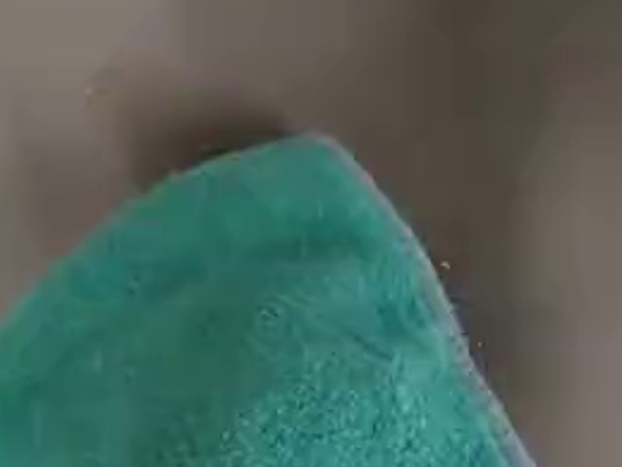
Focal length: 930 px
- Need the closer of the spot at pixel (374, 288) and the spot at pixel (568, 420) to the camera.
= spot at pixel (374, 288)
- Need the closer of the spot at pixel (166, 329) and the spot at pixel (601, 334) to the camera.
= spot at pixel (166, 329)
- Need the closer of the spot at pixel (293, 166) and the spot at pixel (556, 87) to the camera.
= spot at pixel (293, 166)
- Estimate the true distance between the spot at pixel (166, 329) and the spot at pixel (374, 288). I need it in cm.
= 3.3
- Say the depth of the spot at pixel (549, 247). I need it in cm.
= 24.4
- Could you tell me how far apart the spot at pixel (549, 247) and the spot at pixel (568, 420) really are? I need it in cm.
= 6.2
- How far from the spot at pixel (601, 334) is the spot at pixel (293, 166)? I need it in cm.
= 13.3
